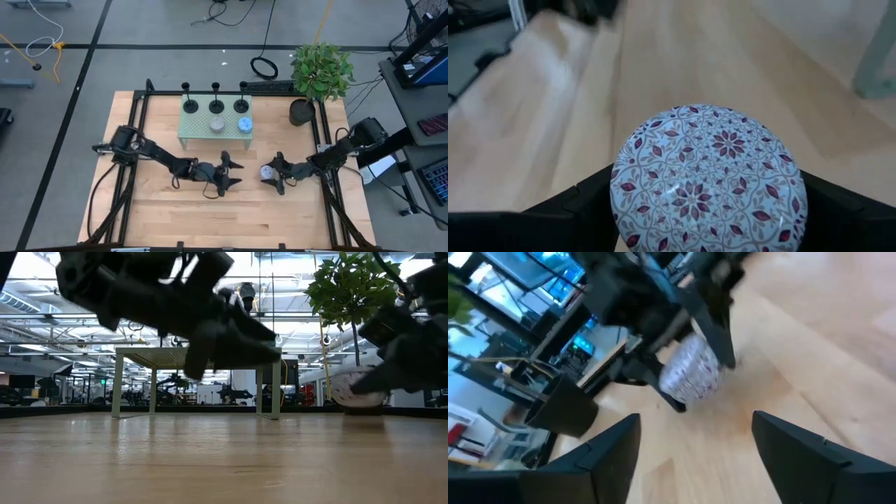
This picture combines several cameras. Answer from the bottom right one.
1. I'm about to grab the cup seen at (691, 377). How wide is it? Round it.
roughly 6 centimetres
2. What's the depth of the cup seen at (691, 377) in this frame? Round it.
roughly 21 centimetres
